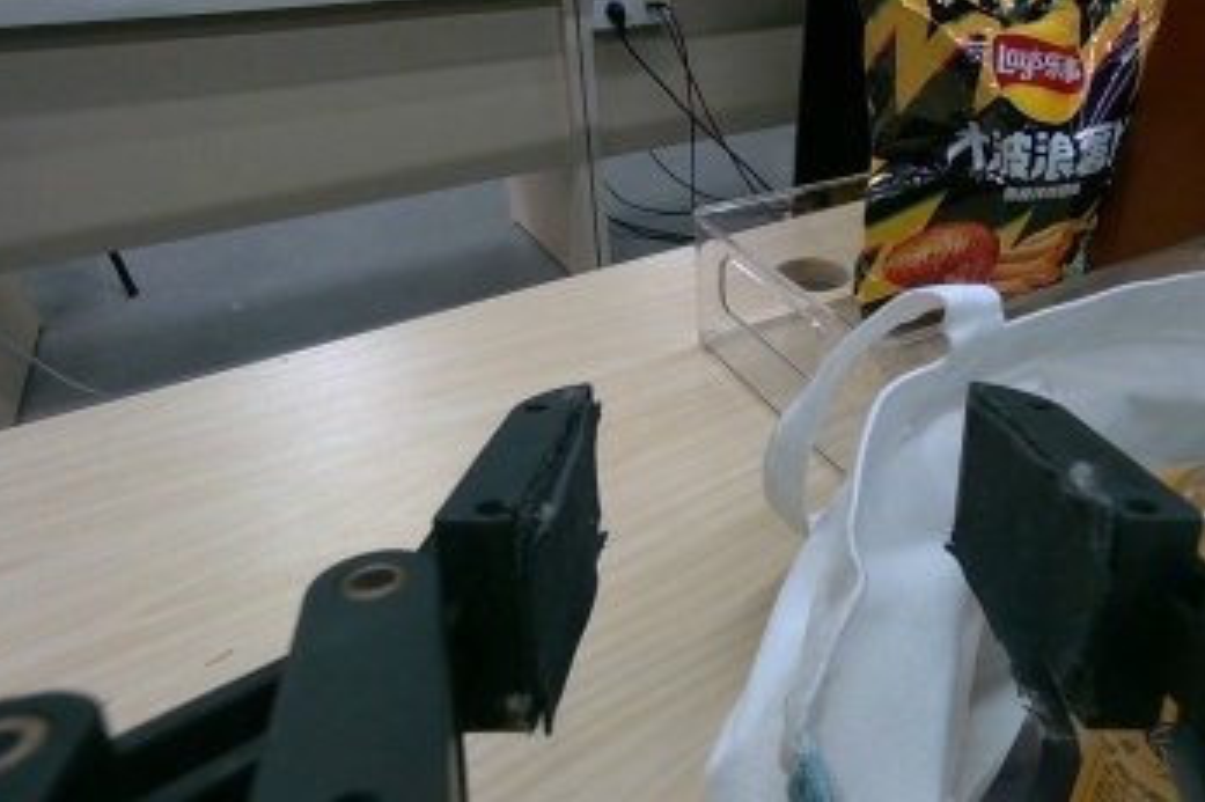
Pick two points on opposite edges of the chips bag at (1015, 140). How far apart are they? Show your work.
Actual size ≈ 11.8 cm
Endpoints: (872, 137), (1119, 143)
Size in pixels = √((1119 - 872)² + (143 - 137)²) = 247 px
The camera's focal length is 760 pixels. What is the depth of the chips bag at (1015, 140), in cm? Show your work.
Distance from the camera = focal length × actual size / size in pixels = 760 × 11.8 / 247 = 36.3 cm
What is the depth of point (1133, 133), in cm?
37.0
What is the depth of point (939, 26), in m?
0.342
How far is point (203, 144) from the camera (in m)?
1.224
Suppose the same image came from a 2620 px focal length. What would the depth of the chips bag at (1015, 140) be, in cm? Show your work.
Distance from the camera = focal length × actual size / size in pixels = 2620 × 11.8 / 247 = 125.2 cm
